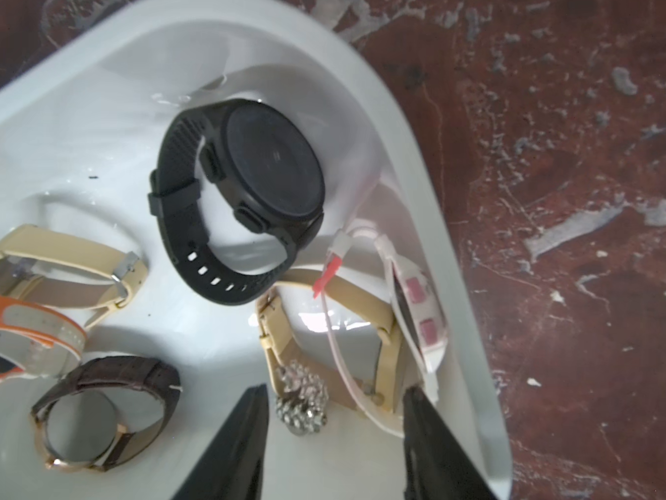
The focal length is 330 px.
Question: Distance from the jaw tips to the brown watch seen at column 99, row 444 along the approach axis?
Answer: 5.1 cm

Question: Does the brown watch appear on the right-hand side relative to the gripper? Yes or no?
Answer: no

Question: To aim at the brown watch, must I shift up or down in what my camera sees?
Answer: down

